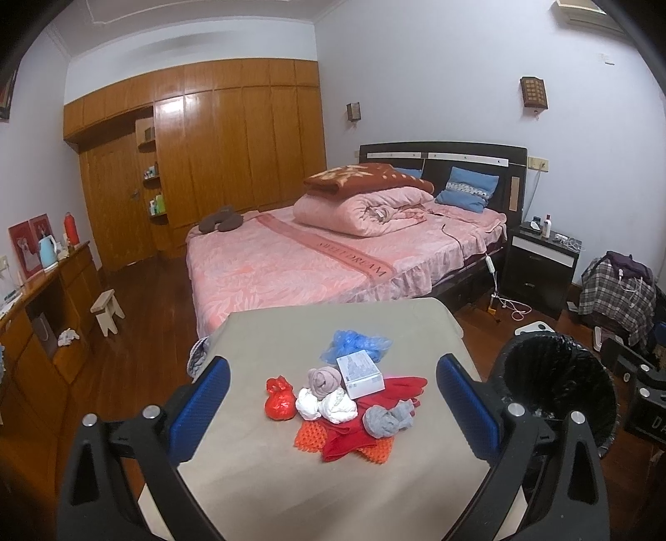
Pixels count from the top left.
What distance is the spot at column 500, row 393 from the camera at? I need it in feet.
1.1 ft
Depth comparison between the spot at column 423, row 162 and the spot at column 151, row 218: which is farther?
the spot at column 151, row 218
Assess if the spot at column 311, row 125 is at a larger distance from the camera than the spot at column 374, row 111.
yes
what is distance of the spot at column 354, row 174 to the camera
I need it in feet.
4.4 ft
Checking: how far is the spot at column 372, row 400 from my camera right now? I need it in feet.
1.2 ft
